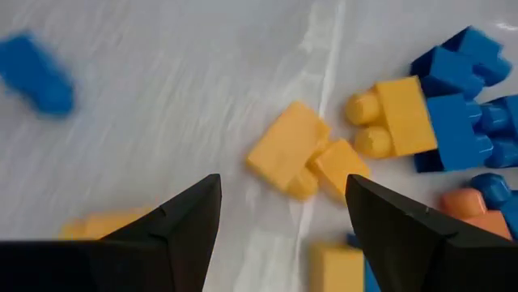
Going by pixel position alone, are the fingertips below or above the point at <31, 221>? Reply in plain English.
The fingertips appear above the point at <31, 221> in the 2D image.

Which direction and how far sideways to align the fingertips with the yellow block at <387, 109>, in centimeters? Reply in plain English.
The left-right offset of the yellow block at <387, 109> with respect to the end effector is 9.6 cm right.

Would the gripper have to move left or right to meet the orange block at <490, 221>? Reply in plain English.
To reach the orange block at <490, 221>, the hand has to go right.

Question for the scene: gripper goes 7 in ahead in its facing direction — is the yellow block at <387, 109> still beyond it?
Nope

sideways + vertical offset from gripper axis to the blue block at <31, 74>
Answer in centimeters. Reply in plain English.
To line the gripper up with the blue block at <31, 74> in its own frame, it should move 17.1 cm left and 3.9 cm up.

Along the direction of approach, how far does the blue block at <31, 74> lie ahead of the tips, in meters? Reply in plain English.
To be level with the blue block at <31, 74>, the gripper must still advance 0.094 m.

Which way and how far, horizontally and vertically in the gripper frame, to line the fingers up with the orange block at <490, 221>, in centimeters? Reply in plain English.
To center the orange block at <490, 221> on the tool axis, the gripper moves 17.6 cm right and 7.4 cm down.

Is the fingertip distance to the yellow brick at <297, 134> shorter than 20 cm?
Yep

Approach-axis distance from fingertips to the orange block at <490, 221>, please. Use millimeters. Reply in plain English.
Depth-wise, along the approach, the orange block at <490, 221> lies in front of the fingers by 79 mm.

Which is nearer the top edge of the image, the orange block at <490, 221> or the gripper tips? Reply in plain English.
The gripper tips are closer to the top edge than the orange block at <490, 221>.

